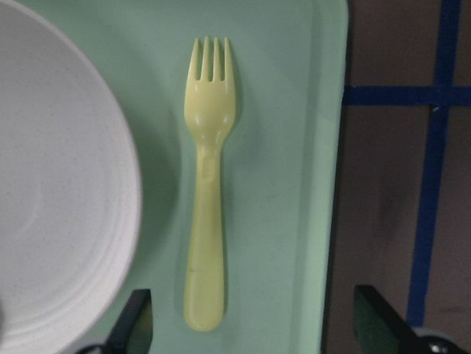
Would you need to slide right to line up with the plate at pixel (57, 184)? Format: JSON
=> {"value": false}
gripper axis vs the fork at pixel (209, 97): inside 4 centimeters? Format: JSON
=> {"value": false}
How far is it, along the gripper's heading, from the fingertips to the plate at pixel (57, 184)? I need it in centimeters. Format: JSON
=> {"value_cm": 4.1}
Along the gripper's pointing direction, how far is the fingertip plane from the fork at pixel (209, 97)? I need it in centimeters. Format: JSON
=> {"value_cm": 3.9}
